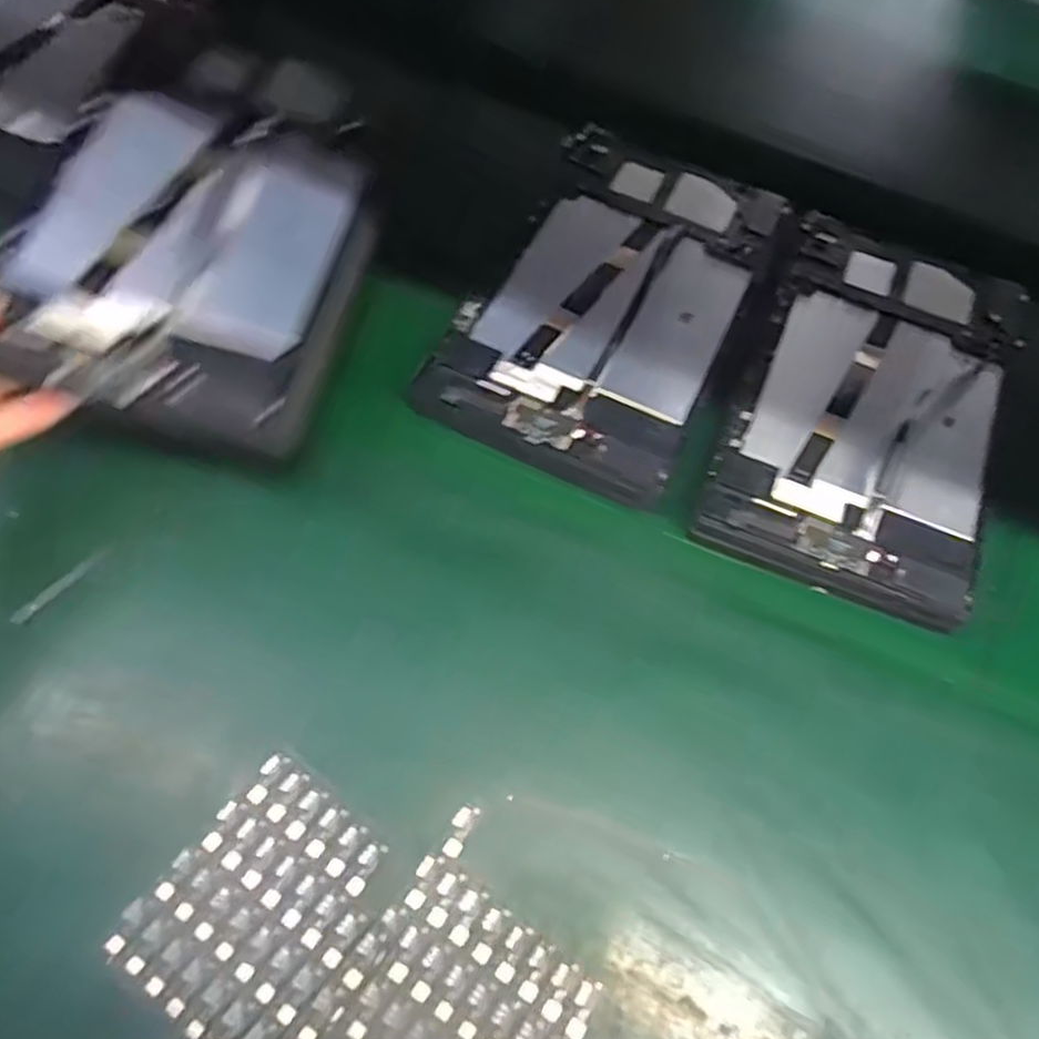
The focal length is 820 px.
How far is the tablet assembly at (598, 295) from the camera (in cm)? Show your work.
Edges: (663, 160), (528, 463)
True size: about 20.1 cm
Size in the image = sqrt((663 - 528)^2 + (463 - 160)^2) = 332 px
Distance from the camera = focal length * true size / size in the image = 820 * 20.1 / 332 = 49.6 cm
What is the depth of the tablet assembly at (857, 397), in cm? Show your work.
Edges: (936, 261), (814, 586)
True size: about 20.2 cm
Size in the image = sqrt((936 - 814)^2 + (586 - 261)^2) = 347 px
Distance from the camera = focal length * true size / size in the image = 820 * 20.2 / 347 = 47.7 cm
